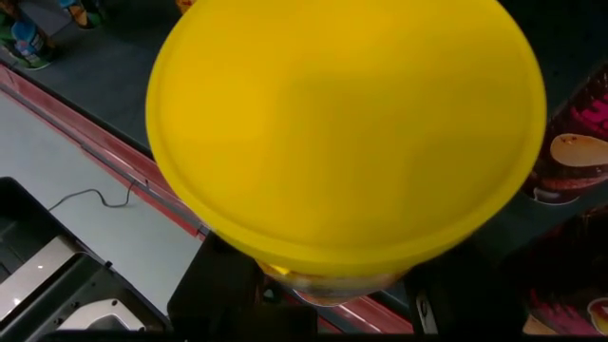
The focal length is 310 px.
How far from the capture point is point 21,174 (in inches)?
61.07

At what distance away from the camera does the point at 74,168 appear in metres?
1.532

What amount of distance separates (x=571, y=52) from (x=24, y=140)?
218.6 cm

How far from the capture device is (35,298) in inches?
16.99

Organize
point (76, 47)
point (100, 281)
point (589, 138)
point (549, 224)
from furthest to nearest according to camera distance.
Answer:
point (76, 47), point (100, 281), point (549, 224), point (589, 138)

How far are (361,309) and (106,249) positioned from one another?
1.379 meters

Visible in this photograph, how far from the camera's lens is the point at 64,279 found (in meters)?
0.449

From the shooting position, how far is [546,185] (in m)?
0.283

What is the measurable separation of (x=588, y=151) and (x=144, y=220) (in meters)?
1.458

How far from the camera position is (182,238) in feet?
4.243

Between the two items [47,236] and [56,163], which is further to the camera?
[56,163]

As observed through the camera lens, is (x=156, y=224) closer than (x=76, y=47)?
No

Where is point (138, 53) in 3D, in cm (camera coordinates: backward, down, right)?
(-52.3, -19.8, -27.5)

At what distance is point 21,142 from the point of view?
5.400 ft

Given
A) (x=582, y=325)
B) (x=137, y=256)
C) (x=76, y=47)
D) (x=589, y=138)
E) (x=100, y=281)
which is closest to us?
(x=582, y=325)

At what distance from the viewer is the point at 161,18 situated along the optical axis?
0.565 metres

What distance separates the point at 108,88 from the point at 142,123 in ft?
0.374

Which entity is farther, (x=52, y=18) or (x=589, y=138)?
(x=52, y=18)

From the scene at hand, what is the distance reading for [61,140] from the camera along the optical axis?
63.72 inches

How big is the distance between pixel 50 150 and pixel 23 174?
0.530ft

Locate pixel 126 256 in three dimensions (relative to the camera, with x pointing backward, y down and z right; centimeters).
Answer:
(-130.7, 35.1, -73.3)

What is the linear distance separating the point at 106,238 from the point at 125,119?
1.139 meters

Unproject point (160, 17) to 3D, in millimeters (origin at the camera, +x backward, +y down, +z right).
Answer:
(-567, -281, -259)
